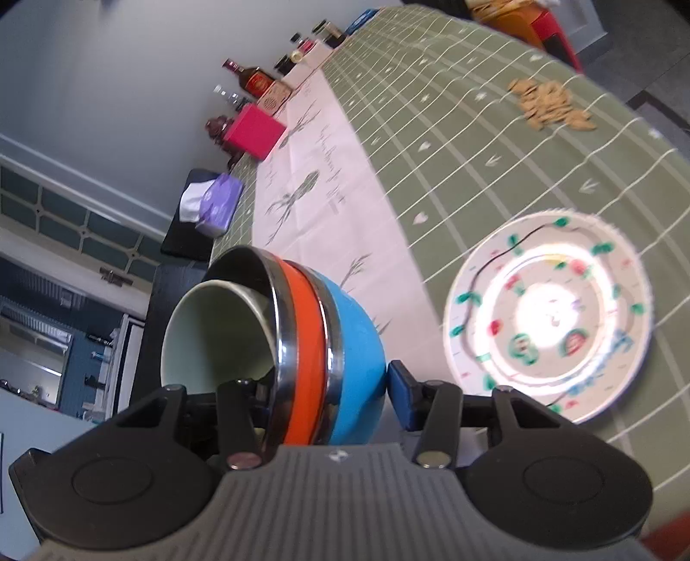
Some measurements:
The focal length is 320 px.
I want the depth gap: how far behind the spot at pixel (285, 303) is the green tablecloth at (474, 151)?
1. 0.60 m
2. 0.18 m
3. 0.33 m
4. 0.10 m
2
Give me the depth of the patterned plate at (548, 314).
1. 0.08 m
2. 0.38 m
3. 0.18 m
3
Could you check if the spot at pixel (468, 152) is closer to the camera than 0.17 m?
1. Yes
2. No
2
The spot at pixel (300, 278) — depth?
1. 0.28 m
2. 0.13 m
2
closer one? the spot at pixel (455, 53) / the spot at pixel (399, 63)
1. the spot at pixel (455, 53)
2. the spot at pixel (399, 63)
1
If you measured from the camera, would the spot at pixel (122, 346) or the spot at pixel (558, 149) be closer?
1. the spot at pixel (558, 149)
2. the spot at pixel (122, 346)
1
